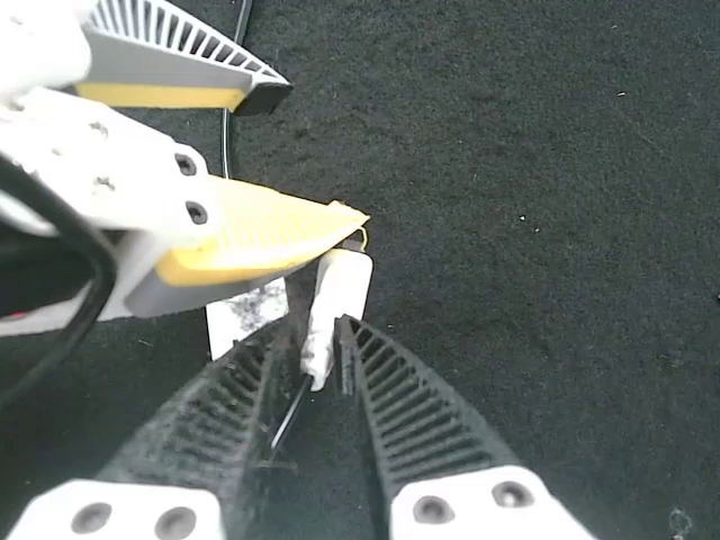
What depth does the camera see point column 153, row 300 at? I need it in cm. About 10.3 cm.
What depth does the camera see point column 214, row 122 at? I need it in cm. About 21.7 cm.
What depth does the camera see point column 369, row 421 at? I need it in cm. About 9.5 cm.
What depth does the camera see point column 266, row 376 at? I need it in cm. About 10.5 cm.
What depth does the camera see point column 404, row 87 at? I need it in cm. About 23.5 cm.
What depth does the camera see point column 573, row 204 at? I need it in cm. About 23.7 cm.
